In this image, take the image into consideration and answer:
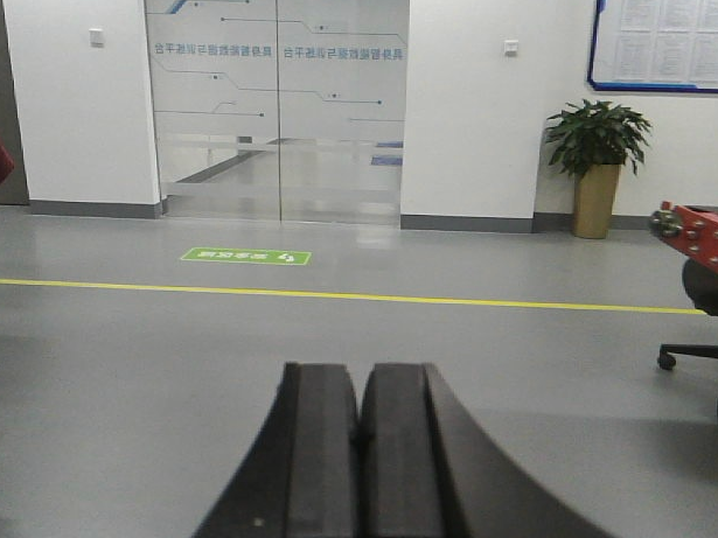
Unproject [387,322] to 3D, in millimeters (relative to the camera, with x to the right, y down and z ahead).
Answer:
(124, 239, 2556)

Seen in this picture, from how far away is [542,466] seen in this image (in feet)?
5.35

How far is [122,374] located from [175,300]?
735mm

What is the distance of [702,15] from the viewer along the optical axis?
153.73 inches

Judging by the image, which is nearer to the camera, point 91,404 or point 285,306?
point 91,404

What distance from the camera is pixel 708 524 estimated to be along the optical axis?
4.694ft

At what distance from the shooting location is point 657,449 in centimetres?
171.9

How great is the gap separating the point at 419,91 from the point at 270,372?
2.58 m

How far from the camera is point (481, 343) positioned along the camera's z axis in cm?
238.5

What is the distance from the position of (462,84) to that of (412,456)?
4.12 m

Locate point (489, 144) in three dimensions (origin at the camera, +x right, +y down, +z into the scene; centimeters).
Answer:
(92.0, -87.9, 404.5)

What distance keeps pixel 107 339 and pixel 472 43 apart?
2.94m

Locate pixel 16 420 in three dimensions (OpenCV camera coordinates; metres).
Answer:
(-1.038, 0.460, 1.786)

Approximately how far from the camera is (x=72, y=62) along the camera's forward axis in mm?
4059

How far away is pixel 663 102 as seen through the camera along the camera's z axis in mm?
4069

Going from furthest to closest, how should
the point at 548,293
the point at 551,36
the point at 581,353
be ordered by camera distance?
the point at 551,36
the point at 548,293
the point at 581,353

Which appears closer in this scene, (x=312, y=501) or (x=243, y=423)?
(x=312, y=501)

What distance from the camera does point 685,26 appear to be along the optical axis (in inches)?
154.77

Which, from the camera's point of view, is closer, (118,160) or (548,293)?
(548,293)

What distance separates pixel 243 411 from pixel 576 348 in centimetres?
135.3

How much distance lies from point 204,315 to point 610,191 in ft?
9.51

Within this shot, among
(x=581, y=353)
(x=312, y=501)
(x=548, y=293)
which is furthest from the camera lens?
(x=548, y=293)

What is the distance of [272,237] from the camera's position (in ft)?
12.80
